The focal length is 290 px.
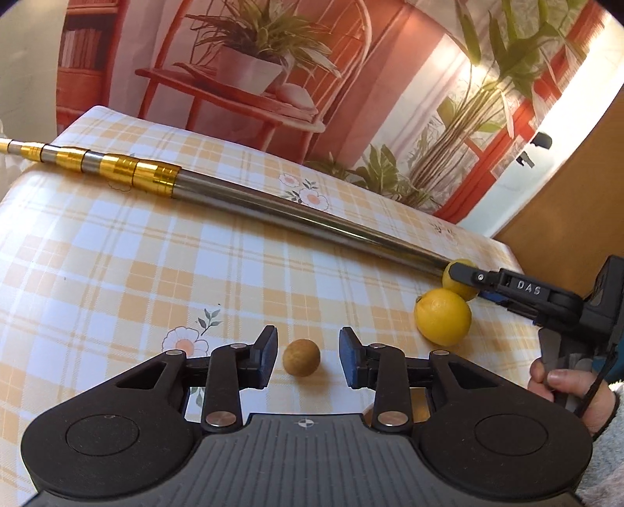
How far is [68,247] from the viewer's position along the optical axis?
168mm

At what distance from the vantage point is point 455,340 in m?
0.255

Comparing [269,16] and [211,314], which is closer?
[211,314]

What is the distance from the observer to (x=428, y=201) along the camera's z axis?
2.470 ft

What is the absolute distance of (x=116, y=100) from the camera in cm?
50.6

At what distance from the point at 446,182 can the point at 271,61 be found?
1.750 ft

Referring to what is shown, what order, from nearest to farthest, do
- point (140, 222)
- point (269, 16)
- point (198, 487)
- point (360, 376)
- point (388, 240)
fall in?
1. point (198, 487)
2. point (360, 376)
3. point (140, 222)
4. point (388, 240)
5. point (269, 16)

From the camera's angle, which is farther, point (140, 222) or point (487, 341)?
point (487, 341)

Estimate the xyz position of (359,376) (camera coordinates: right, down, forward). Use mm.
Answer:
(20, 42, 102)

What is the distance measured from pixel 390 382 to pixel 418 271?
0.963 ft

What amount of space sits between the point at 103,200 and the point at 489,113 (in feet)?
2.548

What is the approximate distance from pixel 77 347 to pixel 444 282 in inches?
12.94

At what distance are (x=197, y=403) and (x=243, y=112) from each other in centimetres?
60.7

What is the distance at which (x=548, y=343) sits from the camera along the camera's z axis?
0.628ft

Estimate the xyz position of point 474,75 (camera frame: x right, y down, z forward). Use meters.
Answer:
(0.382, -0.430, 0.481)

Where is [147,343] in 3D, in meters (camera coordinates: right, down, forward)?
(-0.102, 0.051, 0.163)

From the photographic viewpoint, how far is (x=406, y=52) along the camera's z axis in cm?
46.8

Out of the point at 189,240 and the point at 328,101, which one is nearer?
the point at 189,240

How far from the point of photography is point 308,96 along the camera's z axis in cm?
56.2

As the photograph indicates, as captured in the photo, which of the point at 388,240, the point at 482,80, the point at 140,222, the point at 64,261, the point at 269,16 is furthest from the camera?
the point at 482,80

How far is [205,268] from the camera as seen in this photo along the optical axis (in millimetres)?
218

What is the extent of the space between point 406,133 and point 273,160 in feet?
1.371

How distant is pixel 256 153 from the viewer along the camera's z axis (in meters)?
0.364
